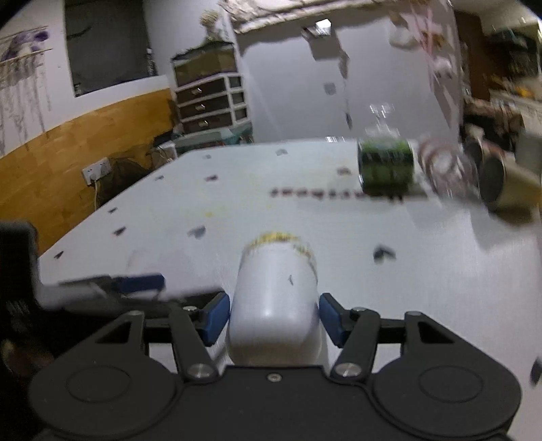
Prompt: The surface at (x=83, y=166) is how far from the camera? Roughly is fine. Answer in a sentence.
Response: The surface at (x=83, y=166) appears at a camera distance of 36 inches.

Prompt: how far the surface at (x=83, y=166) from the surface at (x=128, y=142)
Roughly is fine. Answer in a sentence.
Response: A string stretched from the surface at (x=83, y=166) to the surface at (x=128, y=142) would measure 12 inches.

Prompt: I need the actual distance from the surface at (x=468, y=321) to the surface at (x=110, y=186), not the on-screen one. Roughly is fine. Answer in a sentence.
Response: Measured point to point, the surface at (x=468, y=321) and the surface at (x=110, y=186) are 50 inches apart.

Prompt: Where along the depth axis is the surface at (x=110, y=186), counting from the camera? Roughly is fine. Answer in a sentence.
Response: The surface at (x=110, y=186) sits 38 inches from the camera.

